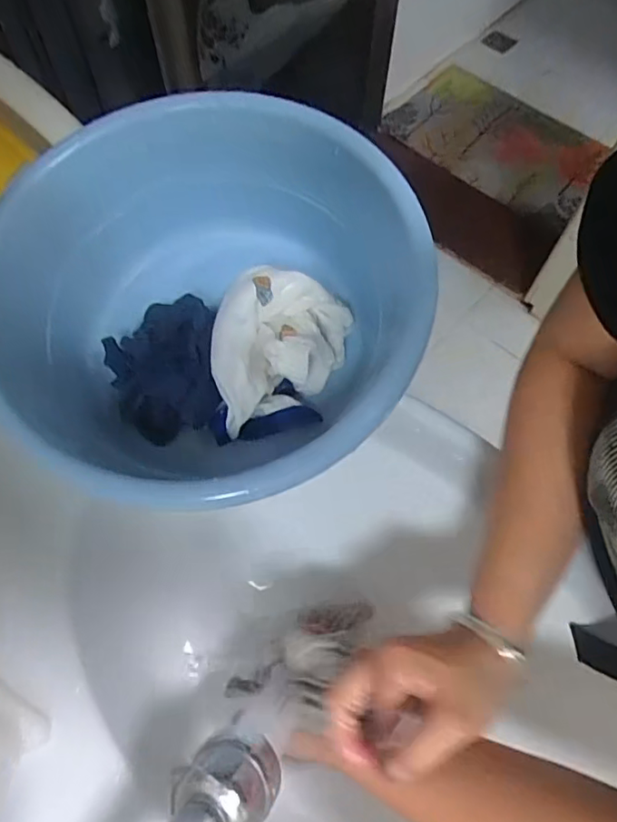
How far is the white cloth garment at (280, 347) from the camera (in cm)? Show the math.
Edges: (267, 266), (267, 415)
Physical size ≈ 12.7 cm
Size in pixels = 415 - 266 = 149 px
Focal length ≈ 560 px
Depth = focal length · physical size / size in pixels = 560 · 12.7 / 149 = 47.7 cm
